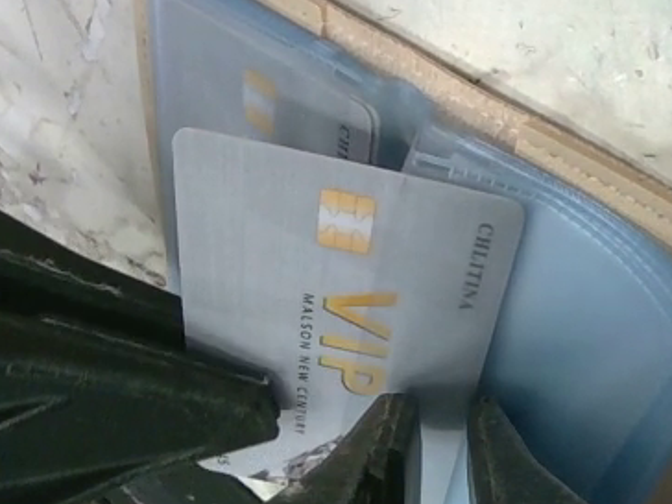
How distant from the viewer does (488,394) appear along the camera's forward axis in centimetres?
14.0

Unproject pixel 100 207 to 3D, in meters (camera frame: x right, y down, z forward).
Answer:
(-0.070, -0.013, 0.260)

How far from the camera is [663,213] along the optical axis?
0.105 metres

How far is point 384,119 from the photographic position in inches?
5.29

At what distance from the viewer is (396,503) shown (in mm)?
107

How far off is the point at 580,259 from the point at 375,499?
47 millimetres

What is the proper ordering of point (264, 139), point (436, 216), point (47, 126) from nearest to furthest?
point (436, 216)
point (264, 139)
point (47, 126)

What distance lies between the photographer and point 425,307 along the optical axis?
5.40 inches

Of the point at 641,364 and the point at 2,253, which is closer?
the point at 641,364

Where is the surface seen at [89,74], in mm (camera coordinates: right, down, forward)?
(-64, -46, 229)

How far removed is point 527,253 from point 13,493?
4.18 inches

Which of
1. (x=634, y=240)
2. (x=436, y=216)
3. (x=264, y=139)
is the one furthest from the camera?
(x=264, y=139)

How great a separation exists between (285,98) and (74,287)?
5.0 cm

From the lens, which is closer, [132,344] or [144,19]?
[132,344]

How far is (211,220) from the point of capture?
139mm

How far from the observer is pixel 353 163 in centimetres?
12.9

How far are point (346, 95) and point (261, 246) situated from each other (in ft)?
0.096

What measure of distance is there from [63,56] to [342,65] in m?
0.124

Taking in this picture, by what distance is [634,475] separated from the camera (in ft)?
0.385

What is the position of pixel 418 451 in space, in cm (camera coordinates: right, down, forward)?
(1.5, 3.7, 14.4)

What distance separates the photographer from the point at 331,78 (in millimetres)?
140

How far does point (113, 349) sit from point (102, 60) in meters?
0.103

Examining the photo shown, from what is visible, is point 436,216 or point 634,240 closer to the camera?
point 634,240
